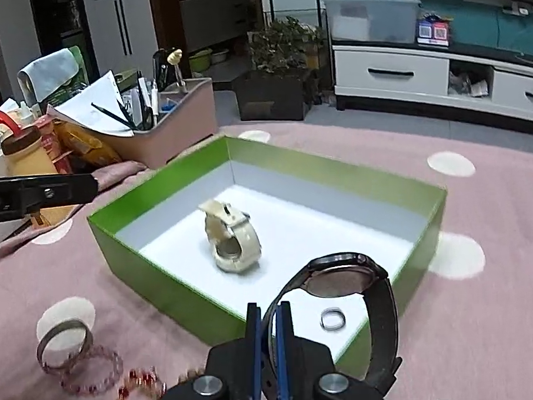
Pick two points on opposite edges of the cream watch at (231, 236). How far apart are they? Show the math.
Actual span ≈ 6.6 cm
Opposite edges: (222, 203), (242, 271)
Span in pixels = √((242 − 222)² + (271 − 203)²) = 71 px
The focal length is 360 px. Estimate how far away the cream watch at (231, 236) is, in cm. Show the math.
Depth = focal length × actual span ÷ span in pixels = 360 × 6.6 ÷ 71 = 33.5 cm
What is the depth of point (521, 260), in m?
0.307
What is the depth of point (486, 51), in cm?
150.3
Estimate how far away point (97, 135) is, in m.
0.536
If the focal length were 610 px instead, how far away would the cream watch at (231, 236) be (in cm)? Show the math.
Depth = focal length × actual span ÷ span in pixels = 610 × 6.6 ÷ 71 = 56.7 cm
